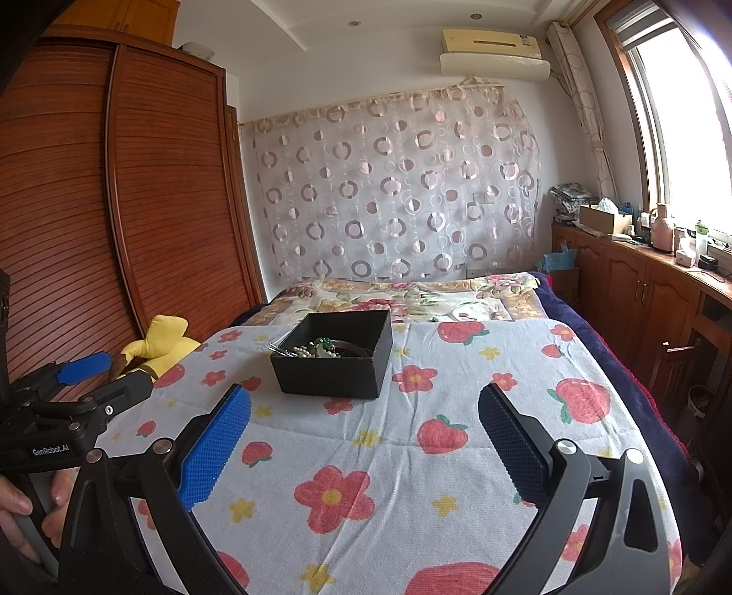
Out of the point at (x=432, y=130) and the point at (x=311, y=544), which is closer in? the point at (x=311, y=544)
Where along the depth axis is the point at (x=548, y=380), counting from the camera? 0.28 m
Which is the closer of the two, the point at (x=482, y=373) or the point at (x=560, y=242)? the point at (x=482, y=373)
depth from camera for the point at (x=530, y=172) 1.69 m
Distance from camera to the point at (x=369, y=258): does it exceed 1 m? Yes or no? yes
